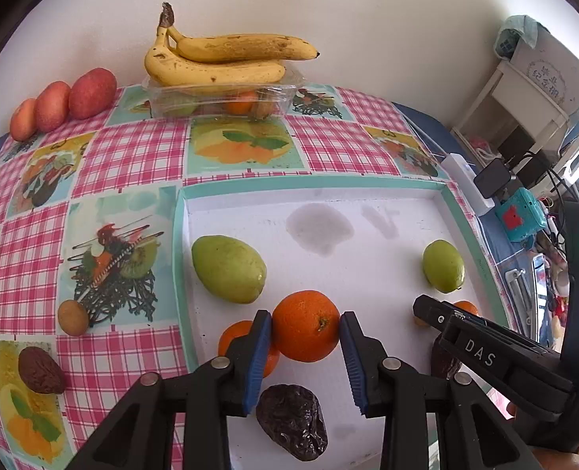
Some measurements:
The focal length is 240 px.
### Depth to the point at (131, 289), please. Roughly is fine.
Around 6 in.

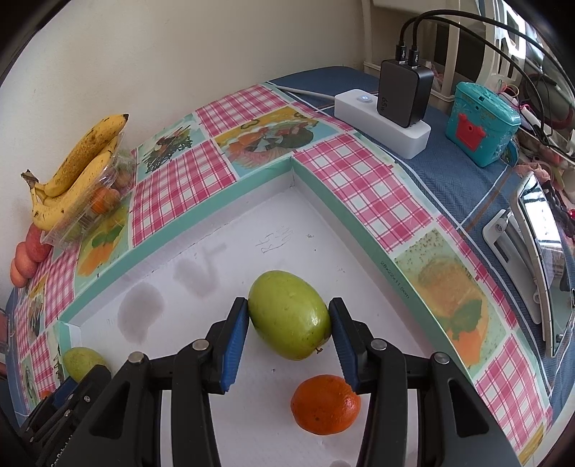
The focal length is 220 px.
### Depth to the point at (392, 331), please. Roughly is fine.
Around 5 in.

